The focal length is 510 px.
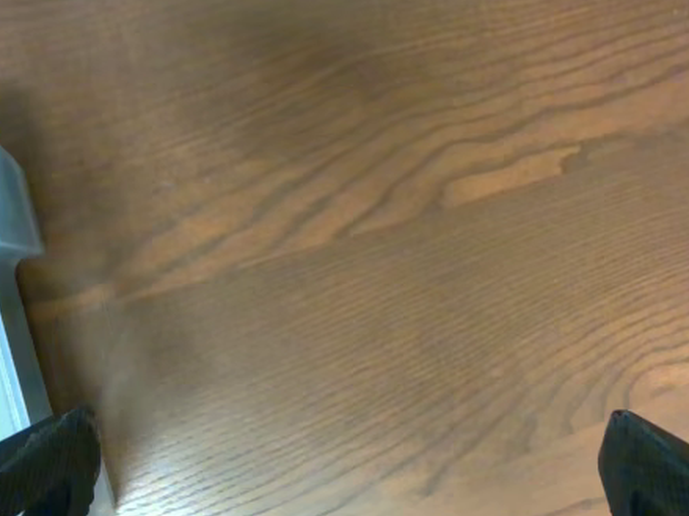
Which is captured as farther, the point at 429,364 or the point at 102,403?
the point at 429,364

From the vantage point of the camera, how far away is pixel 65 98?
0.320 m

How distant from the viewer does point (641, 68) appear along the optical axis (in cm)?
40.7

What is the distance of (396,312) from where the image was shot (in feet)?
1.132

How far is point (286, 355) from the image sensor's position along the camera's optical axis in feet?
1.076

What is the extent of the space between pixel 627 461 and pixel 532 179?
31.8 cm

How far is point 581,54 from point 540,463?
31.1 centimetres

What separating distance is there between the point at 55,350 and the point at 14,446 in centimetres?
26.2

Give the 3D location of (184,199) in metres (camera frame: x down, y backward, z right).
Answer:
(-0.037, -0.327, -0.102)

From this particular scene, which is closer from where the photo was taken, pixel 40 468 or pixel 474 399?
pixel 40 468

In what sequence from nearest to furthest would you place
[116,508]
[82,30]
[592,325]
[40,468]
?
[40,468] → [116,508] → [82,30] → [592,325]

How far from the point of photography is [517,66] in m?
0.385

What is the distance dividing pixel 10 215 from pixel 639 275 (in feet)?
1.368

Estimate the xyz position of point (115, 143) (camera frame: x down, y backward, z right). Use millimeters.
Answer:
(-72, -323, -145)

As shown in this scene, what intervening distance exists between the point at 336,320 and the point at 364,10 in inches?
8.76

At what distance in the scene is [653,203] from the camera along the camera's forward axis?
0.395m

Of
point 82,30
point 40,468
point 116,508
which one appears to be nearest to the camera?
point 40,468

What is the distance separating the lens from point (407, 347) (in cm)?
34.4

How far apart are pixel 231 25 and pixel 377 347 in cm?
23.9

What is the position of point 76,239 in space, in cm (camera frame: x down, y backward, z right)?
(-1.1, -31.2, -16.5)

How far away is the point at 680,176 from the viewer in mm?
402

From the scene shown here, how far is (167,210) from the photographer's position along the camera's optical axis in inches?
12.77
